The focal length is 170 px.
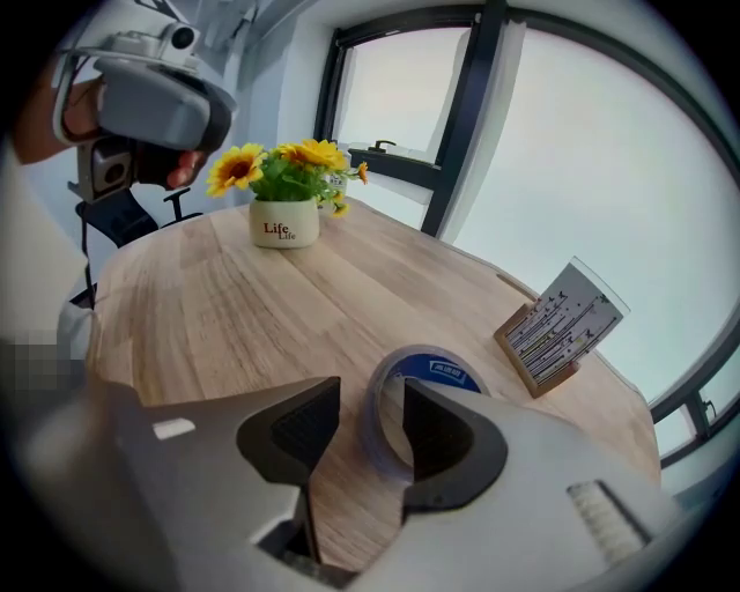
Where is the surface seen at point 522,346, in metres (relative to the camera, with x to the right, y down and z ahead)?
(0.192, 0.069, 0.178)

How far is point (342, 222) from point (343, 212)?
14.8 centimetres

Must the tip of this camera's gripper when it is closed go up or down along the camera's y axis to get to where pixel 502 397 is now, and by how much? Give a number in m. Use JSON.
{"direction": "down", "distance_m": 0.060}

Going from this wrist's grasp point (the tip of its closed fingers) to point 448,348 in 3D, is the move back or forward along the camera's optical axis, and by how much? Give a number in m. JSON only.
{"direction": "forward", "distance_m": 0.079}

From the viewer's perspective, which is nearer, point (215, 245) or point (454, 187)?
point (215, 245)

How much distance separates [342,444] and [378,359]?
0.080 m

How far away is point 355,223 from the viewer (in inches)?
16.42

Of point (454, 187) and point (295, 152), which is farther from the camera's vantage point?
point (454, 187)

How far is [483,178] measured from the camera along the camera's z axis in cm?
55.3

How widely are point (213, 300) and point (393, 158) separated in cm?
91.5

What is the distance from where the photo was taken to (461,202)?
0.650 meters

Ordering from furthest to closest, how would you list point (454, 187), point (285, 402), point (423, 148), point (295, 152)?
1. point (423, 148)
2. point (454, 187)
3. point (295, 152)
4. point (285, 402)

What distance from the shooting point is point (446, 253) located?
0.393 meters

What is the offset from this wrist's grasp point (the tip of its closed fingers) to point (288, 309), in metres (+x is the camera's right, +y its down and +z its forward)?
(-0.087, -0.034, 0.076)

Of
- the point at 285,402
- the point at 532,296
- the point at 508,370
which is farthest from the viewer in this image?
the point at 532,296

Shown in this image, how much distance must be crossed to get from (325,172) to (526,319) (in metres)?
0.349

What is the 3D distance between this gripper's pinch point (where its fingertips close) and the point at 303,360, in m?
0.067

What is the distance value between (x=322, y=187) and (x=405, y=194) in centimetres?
66.2

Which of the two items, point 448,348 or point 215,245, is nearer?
point 448,348

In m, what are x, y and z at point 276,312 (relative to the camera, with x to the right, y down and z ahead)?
(-0.104, 0.022, 0.176)

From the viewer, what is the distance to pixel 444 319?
0.221 m

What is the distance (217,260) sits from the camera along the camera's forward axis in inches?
8.55

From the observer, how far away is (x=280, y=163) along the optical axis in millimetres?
194

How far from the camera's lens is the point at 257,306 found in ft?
0.574

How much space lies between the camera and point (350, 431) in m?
0.108

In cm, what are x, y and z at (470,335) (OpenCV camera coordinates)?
(12.7, 5.7, 20.6)

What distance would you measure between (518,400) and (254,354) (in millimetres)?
279
